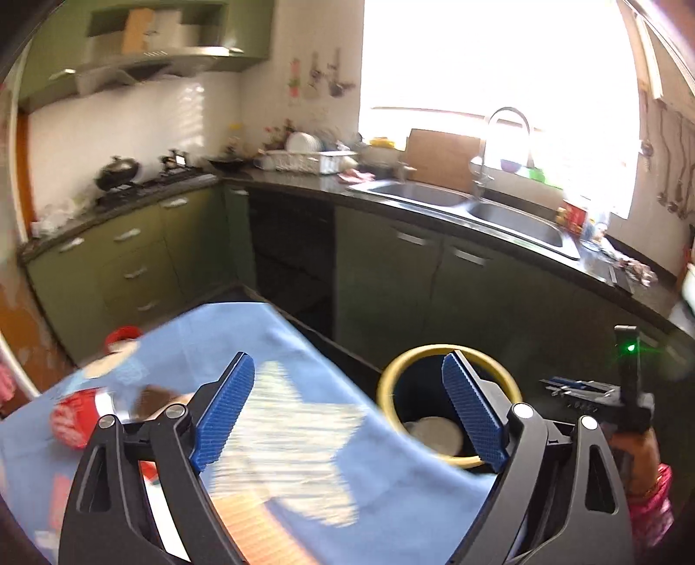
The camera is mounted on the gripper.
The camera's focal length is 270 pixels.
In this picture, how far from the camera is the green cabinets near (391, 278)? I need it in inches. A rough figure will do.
~35 inches.
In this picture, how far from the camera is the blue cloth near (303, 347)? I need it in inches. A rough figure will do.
~14 inches.
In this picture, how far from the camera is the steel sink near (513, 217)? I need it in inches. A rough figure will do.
~33 inches.
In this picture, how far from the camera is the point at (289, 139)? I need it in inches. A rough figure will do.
~54 inches.
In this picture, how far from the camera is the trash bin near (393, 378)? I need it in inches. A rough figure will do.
~15 inches.
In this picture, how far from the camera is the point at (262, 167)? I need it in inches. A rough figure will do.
~57 inches.
